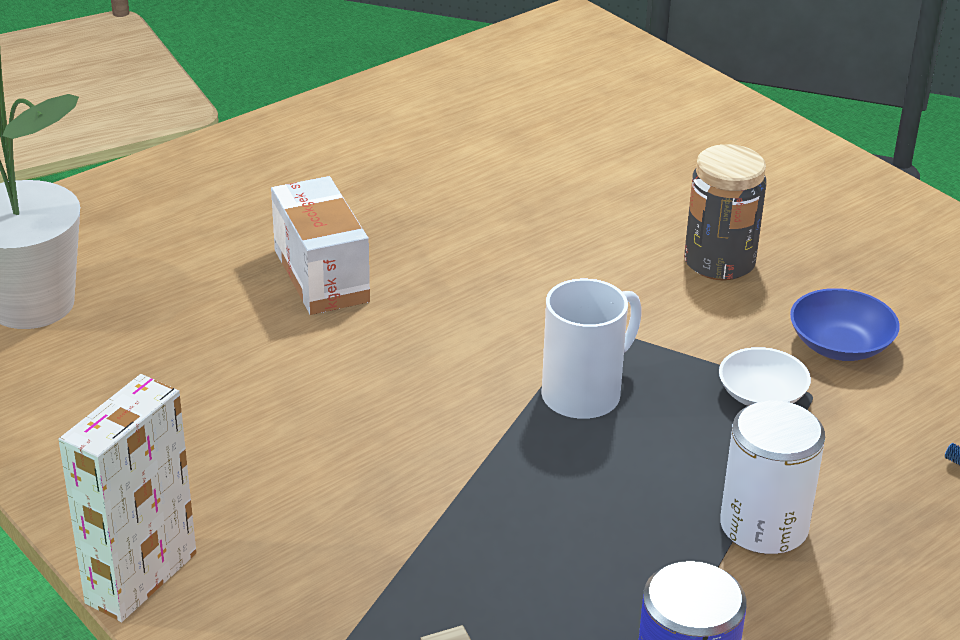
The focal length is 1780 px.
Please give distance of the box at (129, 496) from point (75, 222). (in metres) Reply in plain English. Measured in 3D, the distance from the box at (129, 496) to point (75, 222) is 0.40 meters.
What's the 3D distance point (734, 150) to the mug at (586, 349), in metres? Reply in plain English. From point (734, 150) to the mug at (586, 349) it is 0.32 meters.
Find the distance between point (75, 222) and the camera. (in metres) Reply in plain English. From where the picture was taken, point (75, 222) is about 1.66 meters away.
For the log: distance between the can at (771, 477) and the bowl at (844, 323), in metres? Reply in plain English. A string stretched from the can at (771, 477) to the bowl at (844, 323) would measure 0.35 meters.
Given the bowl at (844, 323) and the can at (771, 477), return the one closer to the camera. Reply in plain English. Between the bowl at (844, 323) and the can at (771, 477), the lens is nearest to the can.
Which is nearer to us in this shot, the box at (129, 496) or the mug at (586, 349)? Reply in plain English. For the box at (129, 496) versus the mug at (586, 349), closer to the camera is the box.
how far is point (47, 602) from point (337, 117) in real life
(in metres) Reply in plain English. As the crow flies, point (337, 117) to point (47, 602) is 0.91 meters.
